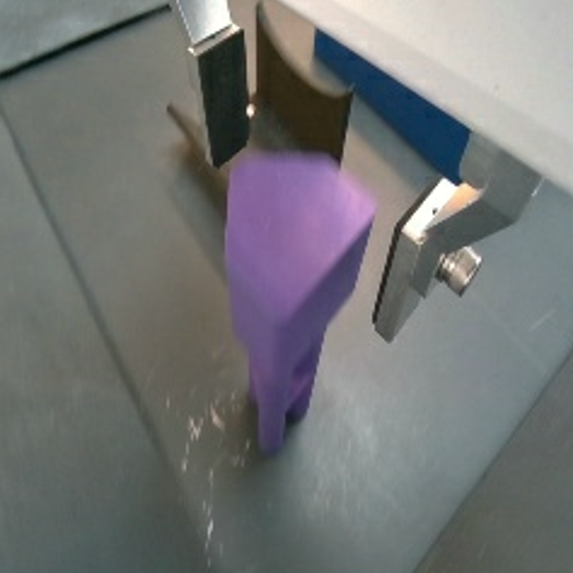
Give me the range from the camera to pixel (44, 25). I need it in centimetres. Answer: It's roughly 40.4 cm from the lens.
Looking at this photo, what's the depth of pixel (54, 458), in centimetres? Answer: Estimated at 19.0 cm.
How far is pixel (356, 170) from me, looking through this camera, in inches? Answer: Depth: 14.3 in.
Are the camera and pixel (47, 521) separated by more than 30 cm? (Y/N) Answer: N
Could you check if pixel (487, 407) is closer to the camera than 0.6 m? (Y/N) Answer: Y
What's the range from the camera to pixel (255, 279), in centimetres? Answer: I'd estimate 12.4 cm.
